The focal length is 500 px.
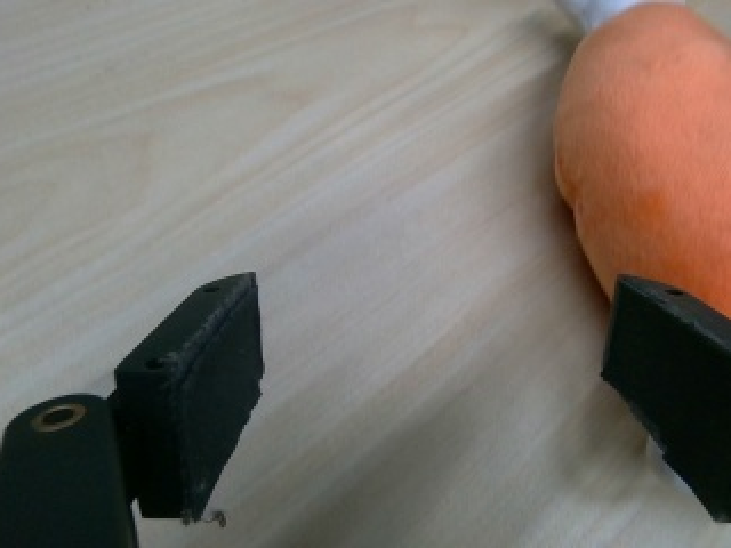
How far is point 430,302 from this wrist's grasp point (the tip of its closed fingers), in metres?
0.034

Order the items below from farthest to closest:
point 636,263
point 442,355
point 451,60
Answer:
point 451,60 → point 442,355 → point 636,263

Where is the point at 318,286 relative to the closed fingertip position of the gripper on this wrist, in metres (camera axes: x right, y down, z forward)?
(-0.029, -0.003, 0.033)

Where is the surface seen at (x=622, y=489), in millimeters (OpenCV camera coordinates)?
(68, 57, 127)

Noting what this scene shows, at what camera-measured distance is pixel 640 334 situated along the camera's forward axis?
0.085 metres

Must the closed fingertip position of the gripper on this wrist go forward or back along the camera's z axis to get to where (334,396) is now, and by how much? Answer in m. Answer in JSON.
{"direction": "forward", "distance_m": 0.019}

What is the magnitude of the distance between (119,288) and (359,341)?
2.64 inches

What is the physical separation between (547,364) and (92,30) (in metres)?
0.192

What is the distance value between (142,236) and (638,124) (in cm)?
14.3

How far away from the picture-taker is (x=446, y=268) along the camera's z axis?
15.2cm

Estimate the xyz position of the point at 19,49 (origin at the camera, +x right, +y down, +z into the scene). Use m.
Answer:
(-0.117, -0.077, 0.172)

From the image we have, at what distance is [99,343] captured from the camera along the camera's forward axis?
0.131m

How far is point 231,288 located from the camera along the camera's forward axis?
89 mm

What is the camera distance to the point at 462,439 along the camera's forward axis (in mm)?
129

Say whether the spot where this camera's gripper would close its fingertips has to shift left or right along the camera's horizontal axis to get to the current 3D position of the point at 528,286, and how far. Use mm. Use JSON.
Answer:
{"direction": "right", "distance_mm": 35}

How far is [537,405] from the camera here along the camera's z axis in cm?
13.5

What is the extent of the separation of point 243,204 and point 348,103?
2.21 inches

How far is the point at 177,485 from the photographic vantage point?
6.9 centimetres

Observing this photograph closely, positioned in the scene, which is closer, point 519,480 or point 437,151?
point 519,480

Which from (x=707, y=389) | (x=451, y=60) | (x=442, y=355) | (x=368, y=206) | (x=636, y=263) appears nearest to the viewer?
(x=707, y=389)

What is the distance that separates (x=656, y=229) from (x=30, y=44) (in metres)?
0.206

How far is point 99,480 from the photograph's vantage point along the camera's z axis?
0.177ft

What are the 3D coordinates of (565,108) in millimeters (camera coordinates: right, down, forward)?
(64, -53, 154)

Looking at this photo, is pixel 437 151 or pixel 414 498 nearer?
pixel 414 498

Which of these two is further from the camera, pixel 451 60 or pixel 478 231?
pixel 451 60

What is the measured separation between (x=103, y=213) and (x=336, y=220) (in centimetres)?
6.8

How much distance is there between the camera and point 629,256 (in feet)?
0.393
